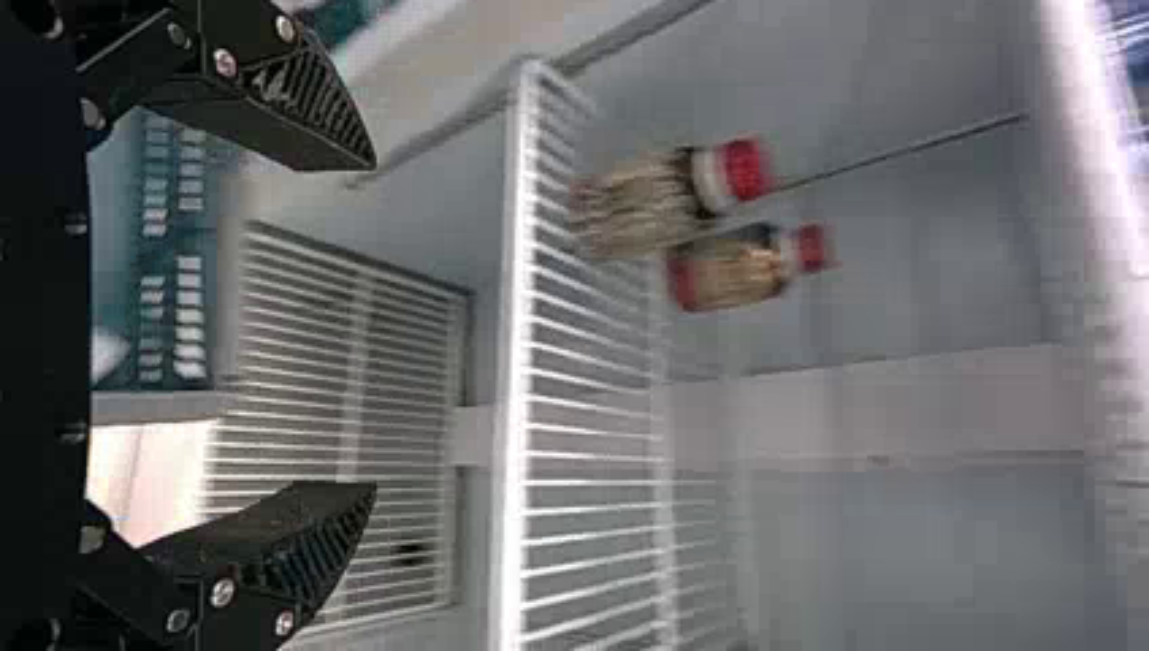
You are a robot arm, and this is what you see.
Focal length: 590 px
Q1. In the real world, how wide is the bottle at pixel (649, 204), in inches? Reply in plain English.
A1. To fit around the bottle at pixel (649, 204), the fingers should spread 2.2in.

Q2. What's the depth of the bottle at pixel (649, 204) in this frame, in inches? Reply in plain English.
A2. Seen from the camera, the bottle at pixel (649, 204) lies at a depth of 14.9in.

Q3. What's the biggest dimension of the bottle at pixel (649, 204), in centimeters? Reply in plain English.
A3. The real-world length of the bottle at pixel (649, 204) comes to approximately 13.3cm.

